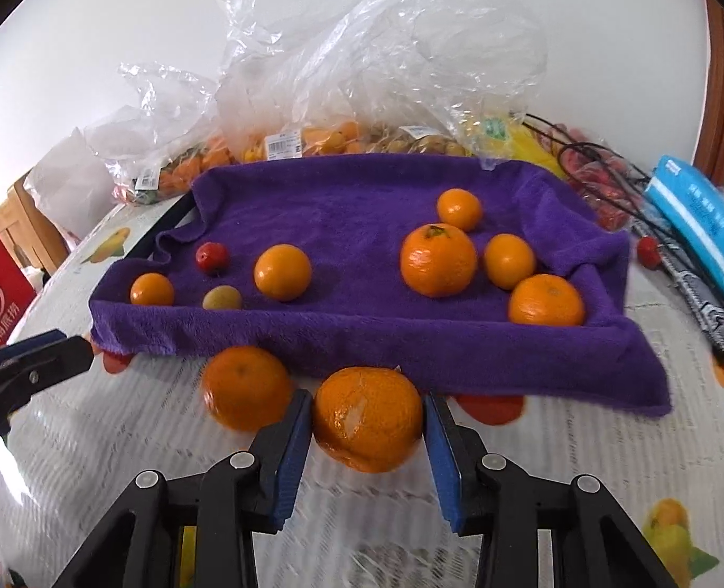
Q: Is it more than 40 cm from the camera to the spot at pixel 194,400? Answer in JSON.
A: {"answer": false}
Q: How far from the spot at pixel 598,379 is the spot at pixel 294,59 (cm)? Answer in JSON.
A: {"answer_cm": 34.8}
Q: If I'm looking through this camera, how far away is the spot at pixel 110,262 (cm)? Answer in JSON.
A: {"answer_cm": 27.8}
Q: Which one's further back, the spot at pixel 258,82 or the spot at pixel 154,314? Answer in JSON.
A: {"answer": "spot at pixel 258,82"}
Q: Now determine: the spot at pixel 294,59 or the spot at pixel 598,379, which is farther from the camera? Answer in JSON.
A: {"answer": "spot at pixel 294,59"}
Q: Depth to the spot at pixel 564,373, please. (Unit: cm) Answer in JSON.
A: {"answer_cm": 12.9}
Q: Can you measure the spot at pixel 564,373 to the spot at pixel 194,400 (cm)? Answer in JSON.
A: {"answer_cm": 19.3}
